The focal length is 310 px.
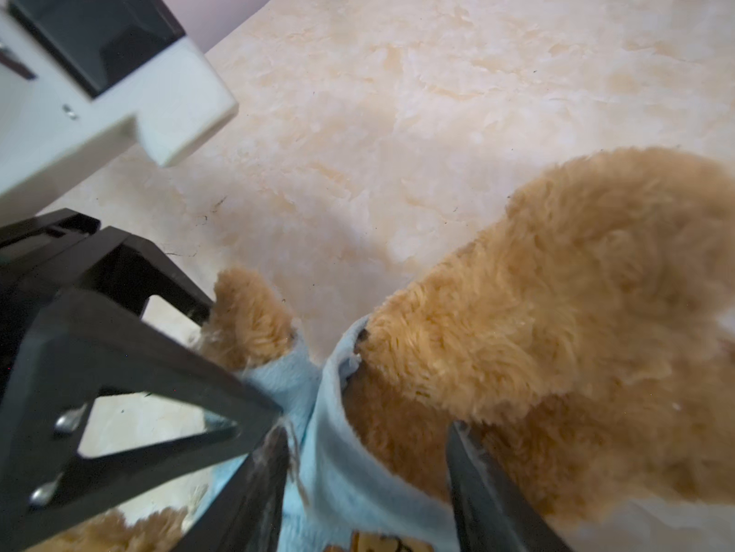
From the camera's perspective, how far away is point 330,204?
29.0 centimetres

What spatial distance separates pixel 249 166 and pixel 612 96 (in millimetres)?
357

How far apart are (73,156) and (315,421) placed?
0.107m

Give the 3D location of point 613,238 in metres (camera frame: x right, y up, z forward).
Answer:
(0.063, 0.009, 0.079)

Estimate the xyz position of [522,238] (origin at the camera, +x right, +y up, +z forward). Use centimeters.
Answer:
(4.8, 1.1, 9.7)

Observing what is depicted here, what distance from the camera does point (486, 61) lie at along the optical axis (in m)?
0.322

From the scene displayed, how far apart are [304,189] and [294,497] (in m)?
0.247

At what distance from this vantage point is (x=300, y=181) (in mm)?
311

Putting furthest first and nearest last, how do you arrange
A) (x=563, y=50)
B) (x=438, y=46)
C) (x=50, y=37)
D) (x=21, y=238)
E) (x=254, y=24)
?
(x=254, y=24), (x=438, y=46), (x=563, y=50), (x=21, y=238), (x=50, y=37)

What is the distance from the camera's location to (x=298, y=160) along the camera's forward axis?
32.6cm

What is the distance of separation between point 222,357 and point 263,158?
27.3cm

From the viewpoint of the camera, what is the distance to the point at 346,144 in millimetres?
319

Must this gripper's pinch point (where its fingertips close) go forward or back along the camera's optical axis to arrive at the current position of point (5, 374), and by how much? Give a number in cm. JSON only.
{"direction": "back", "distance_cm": 2.8}

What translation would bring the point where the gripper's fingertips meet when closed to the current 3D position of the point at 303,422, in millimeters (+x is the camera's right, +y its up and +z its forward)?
(-24, -10, 32)

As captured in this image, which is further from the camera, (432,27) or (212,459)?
(432,27)

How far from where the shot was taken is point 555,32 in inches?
12.48

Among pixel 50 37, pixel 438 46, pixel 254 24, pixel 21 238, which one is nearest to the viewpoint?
pixel 50 37

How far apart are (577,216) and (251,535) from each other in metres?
0.109

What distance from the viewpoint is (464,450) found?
8.1 centimetres

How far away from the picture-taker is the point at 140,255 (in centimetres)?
12.2

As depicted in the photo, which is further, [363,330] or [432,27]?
[432,27]

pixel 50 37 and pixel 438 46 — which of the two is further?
pixel 438 46

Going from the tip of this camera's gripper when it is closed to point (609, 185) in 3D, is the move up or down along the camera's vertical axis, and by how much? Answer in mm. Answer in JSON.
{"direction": "up", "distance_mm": 68}

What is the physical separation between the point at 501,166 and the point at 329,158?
0.166 m

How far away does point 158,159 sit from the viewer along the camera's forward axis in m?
0.092

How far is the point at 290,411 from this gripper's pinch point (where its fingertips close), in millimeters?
43

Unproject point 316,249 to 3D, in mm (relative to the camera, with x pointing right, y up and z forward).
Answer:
(-46, 23, 272)
